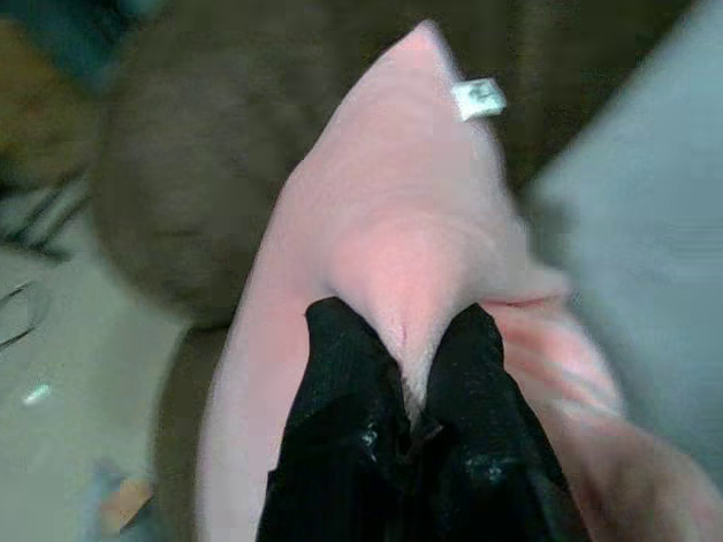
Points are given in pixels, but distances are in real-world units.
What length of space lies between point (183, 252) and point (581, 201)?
1.211 ft

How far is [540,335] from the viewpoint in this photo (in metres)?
0.118

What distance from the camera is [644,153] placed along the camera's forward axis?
0.262 m

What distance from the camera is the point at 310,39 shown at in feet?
1.412

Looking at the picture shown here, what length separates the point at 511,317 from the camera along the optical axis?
11.9 centimetres

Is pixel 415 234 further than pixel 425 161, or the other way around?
pixel 425 161

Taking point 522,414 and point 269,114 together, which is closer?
point 522,414

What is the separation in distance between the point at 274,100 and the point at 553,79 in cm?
25.1

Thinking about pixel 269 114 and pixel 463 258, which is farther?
pixel 269 114

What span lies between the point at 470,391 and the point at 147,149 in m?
0.450

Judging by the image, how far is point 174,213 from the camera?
0.458 m

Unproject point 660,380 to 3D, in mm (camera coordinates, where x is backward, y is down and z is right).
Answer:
(-237, 55, 151)

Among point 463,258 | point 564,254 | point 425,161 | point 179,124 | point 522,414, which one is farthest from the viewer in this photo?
point 179,124

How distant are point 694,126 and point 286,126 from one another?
33.8 centimetres

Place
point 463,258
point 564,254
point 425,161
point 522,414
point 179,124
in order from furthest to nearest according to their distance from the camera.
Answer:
1. point 179,124
2. point 564,254
3. point 425,161
4. point 463,258
5. point 522,414

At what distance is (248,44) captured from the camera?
43.1 cm

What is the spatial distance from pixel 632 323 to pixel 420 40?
0.603 feet

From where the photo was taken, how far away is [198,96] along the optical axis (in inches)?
17.17

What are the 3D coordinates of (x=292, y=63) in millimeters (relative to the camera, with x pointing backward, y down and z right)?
(-438, -195, -65)

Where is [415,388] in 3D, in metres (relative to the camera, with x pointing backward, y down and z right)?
(-0.066, 0.017, 0.008)

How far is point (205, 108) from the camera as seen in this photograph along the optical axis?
440 mm

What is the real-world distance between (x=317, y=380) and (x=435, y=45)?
214 mm

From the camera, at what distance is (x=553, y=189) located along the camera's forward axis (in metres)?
0.316
